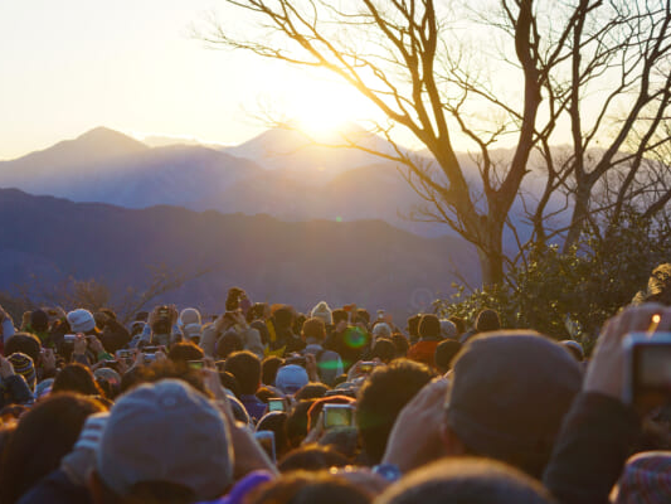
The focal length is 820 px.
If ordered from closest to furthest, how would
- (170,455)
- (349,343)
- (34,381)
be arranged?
(170,455)
(34,381)
(349,343)

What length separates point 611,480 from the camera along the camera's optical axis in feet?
5.68

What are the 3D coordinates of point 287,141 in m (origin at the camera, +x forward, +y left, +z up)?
(64.23, 3.77, 8.67)

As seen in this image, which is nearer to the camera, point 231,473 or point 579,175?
point 231,473

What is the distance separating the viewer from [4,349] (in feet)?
25.5

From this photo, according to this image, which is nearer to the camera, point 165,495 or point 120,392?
point 165,495

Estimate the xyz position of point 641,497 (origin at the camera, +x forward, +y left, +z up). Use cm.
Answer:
(228, -85, -68)

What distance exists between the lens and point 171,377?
3034 millimetres

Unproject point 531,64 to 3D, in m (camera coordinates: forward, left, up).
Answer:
(12.67, -3.04, 2.90)

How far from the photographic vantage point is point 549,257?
10742 mm

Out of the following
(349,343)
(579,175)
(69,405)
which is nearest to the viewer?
(69,405)

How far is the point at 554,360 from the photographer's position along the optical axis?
2003mm

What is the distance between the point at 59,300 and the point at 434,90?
14.6 metres

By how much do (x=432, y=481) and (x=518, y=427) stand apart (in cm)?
87

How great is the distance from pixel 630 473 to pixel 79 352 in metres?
5.94

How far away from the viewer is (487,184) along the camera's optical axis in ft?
44.6

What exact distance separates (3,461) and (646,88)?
13595 mm

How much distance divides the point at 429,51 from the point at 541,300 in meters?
4.47

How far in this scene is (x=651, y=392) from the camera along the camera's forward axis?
140cm

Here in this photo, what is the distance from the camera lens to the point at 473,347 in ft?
6.74

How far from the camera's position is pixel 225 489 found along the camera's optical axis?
6.61ft

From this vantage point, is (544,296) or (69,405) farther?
(544,296)

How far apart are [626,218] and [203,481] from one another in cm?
994
